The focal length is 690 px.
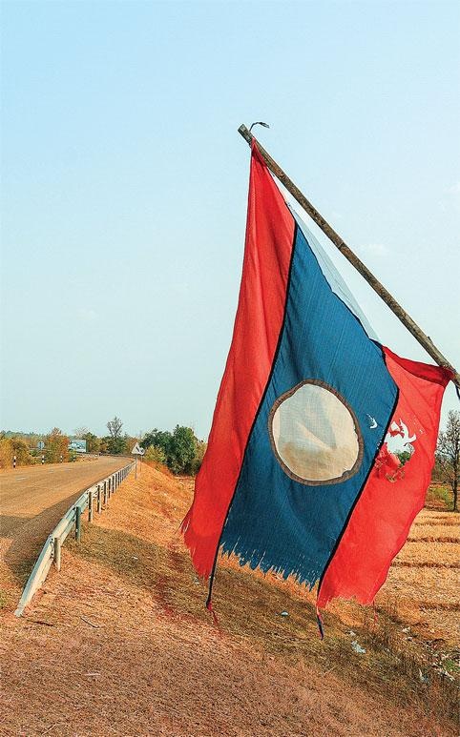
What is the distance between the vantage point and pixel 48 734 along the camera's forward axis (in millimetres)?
5188

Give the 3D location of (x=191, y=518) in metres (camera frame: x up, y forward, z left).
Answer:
(-1.33, 6.18, 0.34)

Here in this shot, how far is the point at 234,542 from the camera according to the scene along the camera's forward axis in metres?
6.07

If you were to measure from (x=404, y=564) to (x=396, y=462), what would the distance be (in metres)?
18.9

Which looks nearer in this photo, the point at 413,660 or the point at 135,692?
the point at 135,692

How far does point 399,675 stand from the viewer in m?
9.55

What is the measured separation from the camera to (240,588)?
12500mm

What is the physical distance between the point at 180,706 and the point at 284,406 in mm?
2842

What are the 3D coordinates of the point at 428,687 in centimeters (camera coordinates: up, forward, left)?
(-423, 920, -262)

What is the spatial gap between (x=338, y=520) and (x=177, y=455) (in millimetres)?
72546

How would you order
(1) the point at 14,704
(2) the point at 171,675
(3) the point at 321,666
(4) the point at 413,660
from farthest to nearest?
(4) the point at 413,660 → (3) the point at 321,666 → (2) the point at 171,675 → (1) the point at 14,704

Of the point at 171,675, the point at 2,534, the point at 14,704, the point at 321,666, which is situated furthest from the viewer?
the point at 2,534

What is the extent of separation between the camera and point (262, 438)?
19.9ft

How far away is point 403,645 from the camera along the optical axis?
1193cm

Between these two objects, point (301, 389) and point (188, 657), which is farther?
point (188, 657)

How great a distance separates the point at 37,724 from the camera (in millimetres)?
5344

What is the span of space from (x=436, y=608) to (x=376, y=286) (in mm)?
13055

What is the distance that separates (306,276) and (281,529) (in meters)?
2.25

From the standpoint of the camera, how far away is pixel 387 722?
735cm

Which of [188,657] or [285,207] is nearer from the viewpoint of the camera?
[285,207]

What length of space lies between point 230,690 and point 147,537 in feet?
31.0

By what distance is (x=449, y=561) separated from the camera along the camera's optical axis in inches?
978

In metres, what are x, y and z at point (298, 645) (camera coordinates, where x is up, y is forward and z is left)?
(-3.83, 9.59, -0.94)
